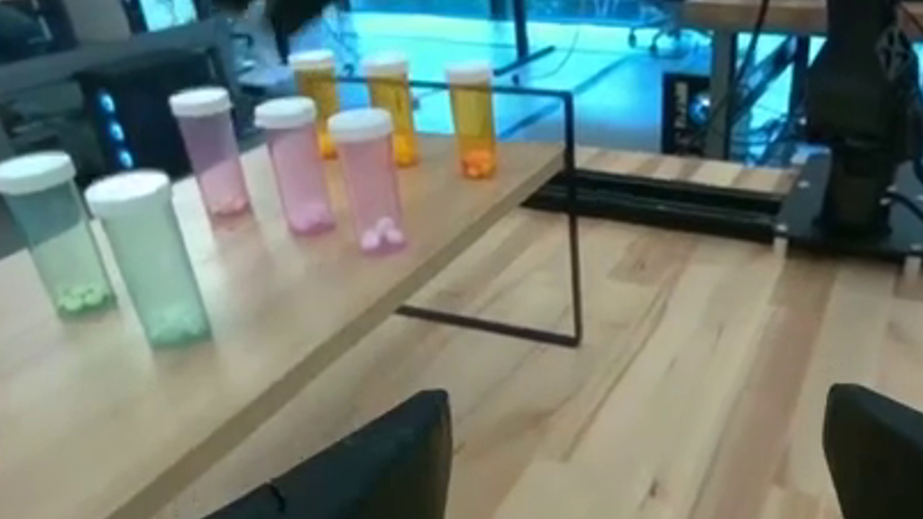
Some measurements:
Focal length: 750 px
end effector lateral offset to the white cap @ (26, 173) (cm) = 21.2 to the left
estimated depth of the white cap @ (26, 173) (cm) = 27.4
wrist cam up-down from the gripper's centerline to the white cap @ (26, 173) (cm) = 0.3 up
